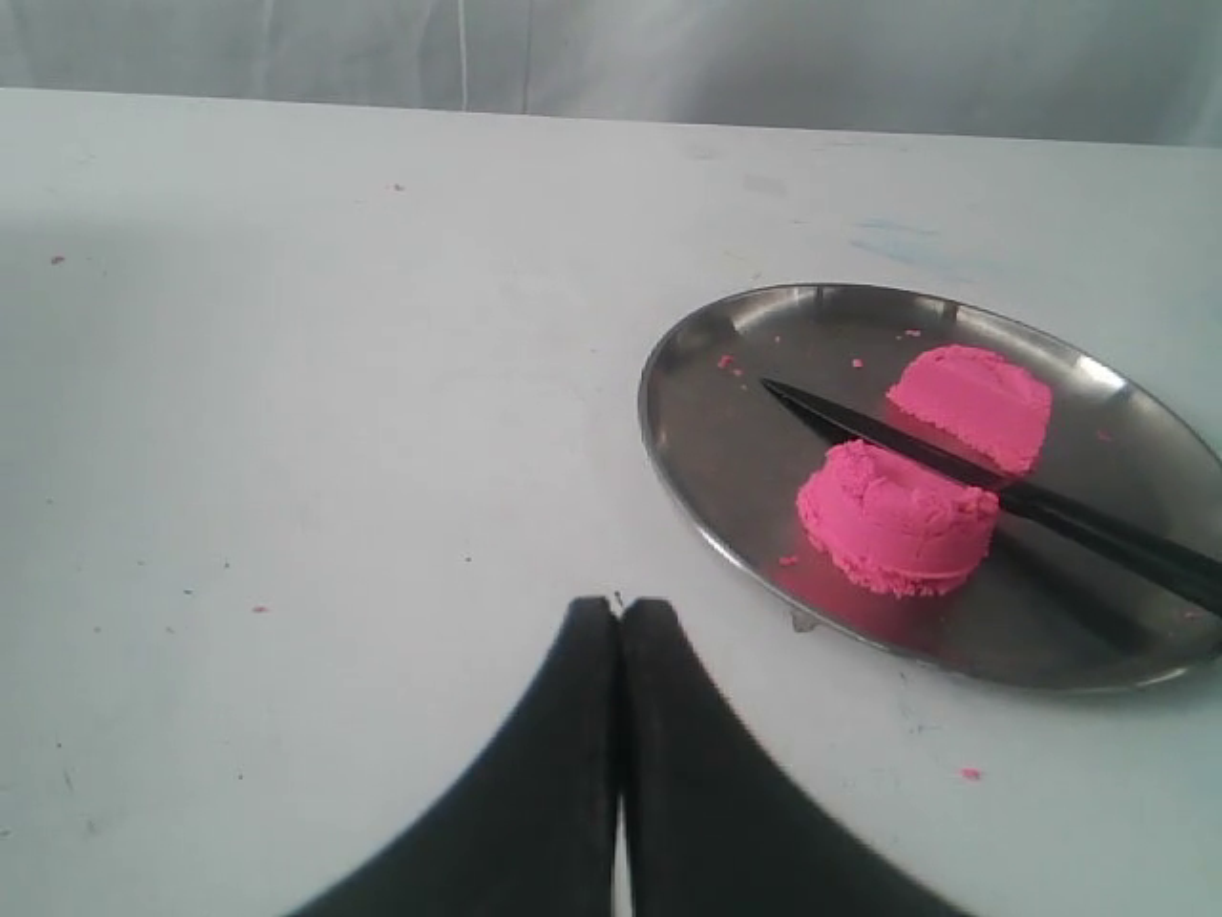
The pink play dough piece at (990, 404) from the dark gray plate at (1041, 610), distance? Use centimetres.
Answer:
9.9 cm
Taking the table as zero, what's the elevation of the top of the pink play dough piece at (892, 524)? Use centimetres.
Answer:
4.1 cm
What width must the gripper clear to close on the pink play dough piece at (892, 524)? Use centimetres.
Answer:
7.0 cm
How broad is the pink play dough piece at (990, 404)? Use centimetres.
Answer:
6.7 cm
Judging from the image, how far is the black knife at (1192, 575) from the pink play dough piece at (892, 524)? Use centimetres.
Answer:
11.1 cm
